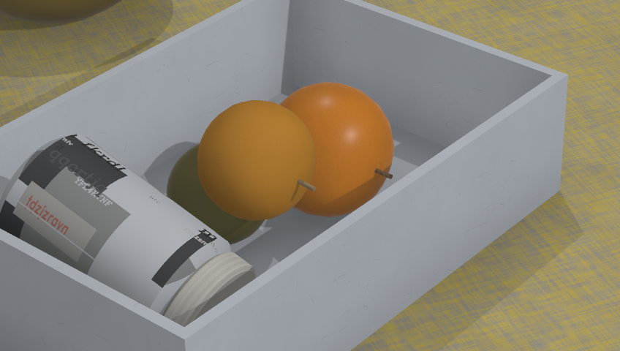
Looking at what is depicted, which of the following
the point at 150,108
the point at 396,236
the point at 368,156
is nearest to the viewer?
the point at 396,236

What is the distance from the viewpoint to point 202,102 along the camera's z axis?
1.005 m

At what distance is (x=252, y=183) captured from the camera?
83.5 centimetres

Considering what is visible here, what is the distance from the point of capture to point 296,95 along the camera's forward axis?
917 mm

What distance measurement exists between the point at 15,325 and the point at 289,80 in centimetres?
30.0

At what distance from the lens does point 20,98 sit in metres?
1.068

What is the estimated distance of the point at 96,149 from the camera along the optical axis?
33.08 inches

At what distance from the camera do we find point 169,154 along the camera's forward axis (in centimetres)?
99.7

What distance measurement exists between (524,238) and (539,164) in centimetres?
4.2

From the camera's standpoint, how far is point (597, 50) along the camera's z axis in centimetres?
110.7

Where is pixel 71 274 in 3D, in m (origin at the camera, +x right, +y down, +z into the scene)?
(-0.109, 0.045, 0.779)

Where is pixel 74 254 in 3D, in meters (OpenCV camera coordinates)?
(-0.112, 0.038, 0.809)

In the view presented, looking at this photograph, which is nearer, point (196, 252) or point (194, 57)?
point (196, 252)

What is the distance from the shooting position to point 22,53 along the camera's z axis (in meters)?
1.118

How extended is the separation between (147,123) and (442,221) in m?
0.195

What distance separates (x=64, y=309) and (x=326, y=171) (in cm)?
17.4

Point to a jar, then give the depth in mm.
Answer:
[120,230], 805 mm

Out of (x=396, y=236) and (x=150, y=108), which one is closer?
(x=396, y=236)
